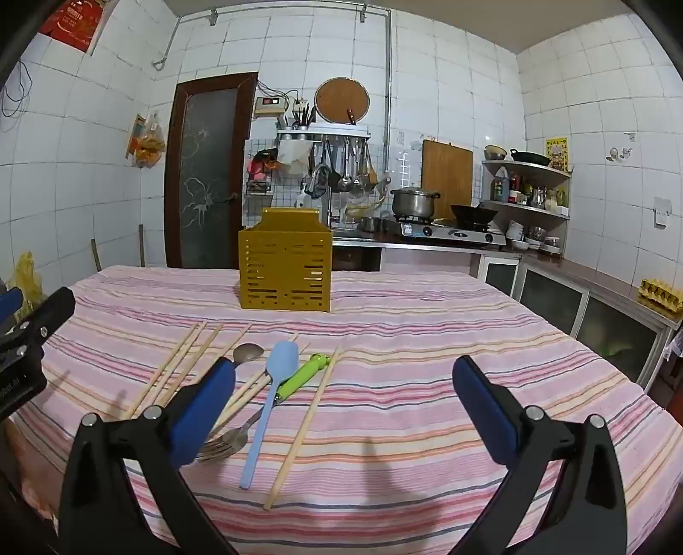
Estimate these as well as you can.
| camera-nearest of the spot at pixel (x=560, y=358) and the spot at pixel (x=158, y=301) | The spot at pixel (x=560, y=358). |
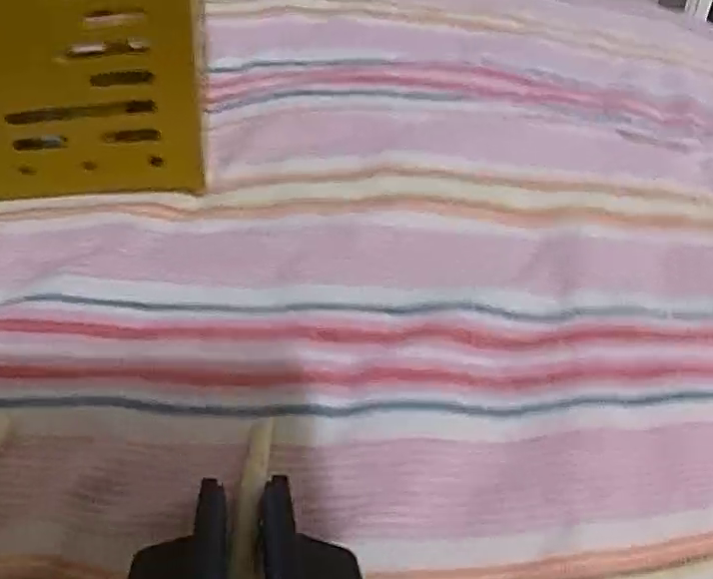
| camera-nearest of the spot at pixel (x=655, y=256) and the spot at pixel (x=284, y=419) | The spot at pixel (x=284, y=419). |
